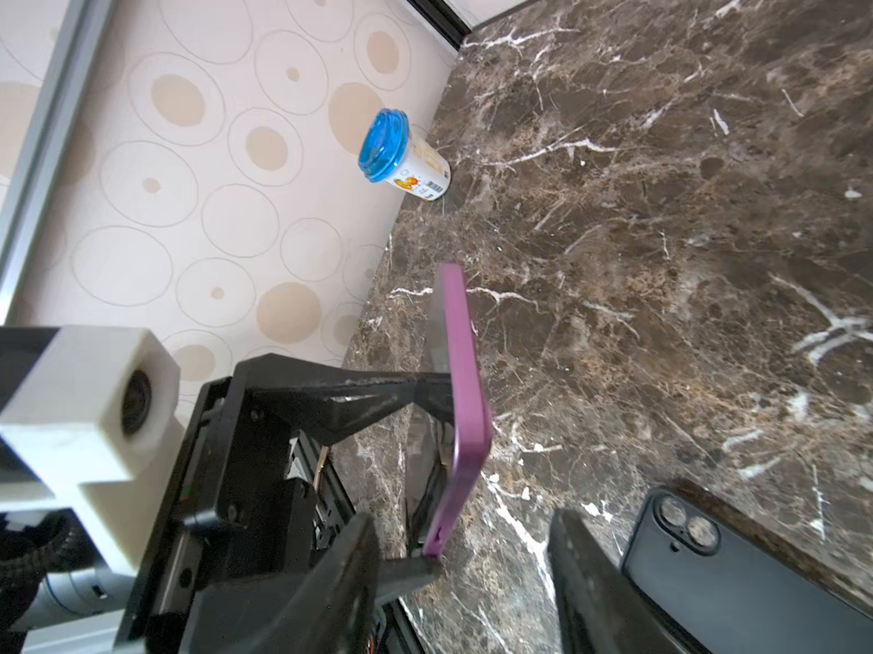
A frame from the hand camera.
gripper line-up move for the dark phone case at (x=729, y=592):
Right: 15.4 centimetres and down: 14.1 centimetres.
axial distance tip to the dark phone case:
6.1 centimetres.
